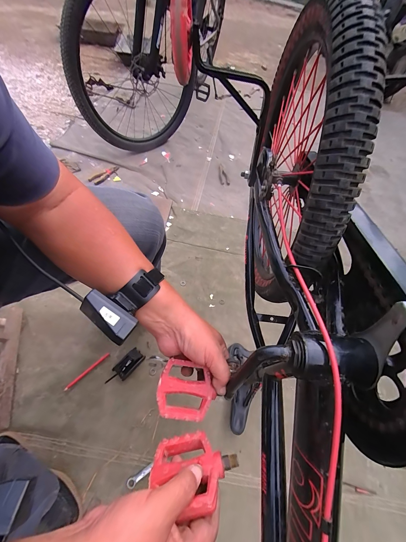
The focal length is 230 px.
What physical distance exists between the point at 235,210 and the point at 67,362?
907 millimetres

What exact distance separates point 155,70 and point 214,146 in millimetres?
467

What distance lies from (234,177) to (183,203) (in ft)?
1.054

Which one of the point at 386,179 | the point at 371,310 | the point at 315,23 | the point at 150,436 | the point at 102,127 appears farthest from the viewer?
the point at 386,179

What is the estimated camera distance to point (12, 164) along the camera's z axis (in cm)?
20.7

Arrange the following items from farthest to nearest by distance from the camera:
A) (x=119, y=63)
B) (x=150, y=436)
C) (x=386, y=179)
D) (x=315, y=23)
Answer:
(x=119, y=63)
(x=386, y=179)
(x=150, y=436)
(x=315, y=23)

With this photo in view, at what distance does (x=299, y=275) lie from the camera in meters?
0.271

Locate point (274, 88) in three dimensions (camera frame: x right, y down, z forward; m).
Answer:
(0.161, -0.408, 0.517)

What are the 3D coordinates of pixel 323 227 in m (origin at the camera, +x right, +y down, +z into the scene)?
(0.138, -0.049, 0.264)

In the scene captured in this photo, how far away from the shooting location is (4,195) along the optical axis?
0.229 m

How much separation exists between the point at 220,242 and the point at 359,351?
2.527ft

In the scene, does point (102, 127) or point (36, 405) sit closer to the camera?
point (36, 405)

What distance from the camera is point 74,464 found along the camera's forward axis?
55.0cm

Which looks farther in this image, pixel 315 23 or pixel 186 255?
pixel 186 255

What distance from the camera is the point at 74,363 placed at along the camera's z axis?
2.164 ft

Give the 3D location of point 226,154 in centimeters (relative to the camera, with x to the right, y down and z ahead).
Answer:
(13.1, -66.1, 131.3)

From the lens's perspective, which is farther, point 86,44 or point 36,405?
point 86,44

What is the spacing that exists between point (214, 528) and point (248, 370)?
0.482 feet

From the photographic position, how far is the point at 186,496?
8.28 inches

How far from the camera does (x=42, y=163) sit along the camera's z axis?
234 millimetres

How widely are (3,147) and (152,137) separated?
1.308m

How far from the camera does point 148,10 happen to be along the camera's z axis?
938mm

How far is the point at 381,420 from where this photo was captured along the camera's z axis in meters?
0.212
